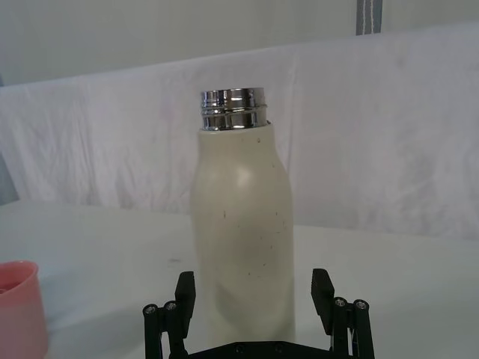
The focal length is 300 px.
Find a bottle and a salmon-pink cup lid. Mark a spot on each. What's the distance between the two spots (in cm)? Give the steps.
Bottle: pixel (242, 209), depth: about 16.9 cm
Salmon-pink cup lid: pixel (24, 338), depth: about 25.3 cm
Gap across the image: about 22.3 cm
Depth gap = 25.3 - 16.9 = 8.4 cm
Distance = sqrt(gap across the image^2 + depth gap^2) = sqrt(22.3^2 + 8.4^2) = 23.8 cm
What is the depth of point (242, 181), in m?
0.169
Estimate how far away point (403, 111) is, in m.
0.460
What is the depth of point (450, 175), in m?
0.459
